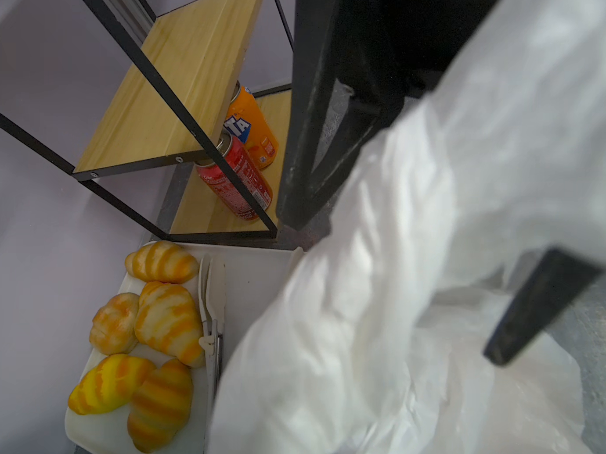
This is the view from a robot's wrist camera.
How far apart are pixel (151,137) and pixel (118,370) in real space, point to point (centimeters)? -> Around 27.5 centimeters
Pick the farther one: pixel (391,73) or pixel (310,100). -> Pixel (391,73)
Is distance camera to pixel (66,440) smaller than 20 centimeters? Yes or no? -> No
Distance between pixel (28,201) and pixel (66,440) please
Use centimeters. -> Around 31.3 centimeters
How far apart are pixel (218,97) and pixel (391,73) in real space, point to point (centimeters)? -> Around 22.8 centimeters
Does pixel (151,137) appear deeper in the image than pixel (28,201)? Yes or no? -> No
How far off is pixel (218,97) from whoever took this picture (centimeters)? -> Around 30.1 centimeters
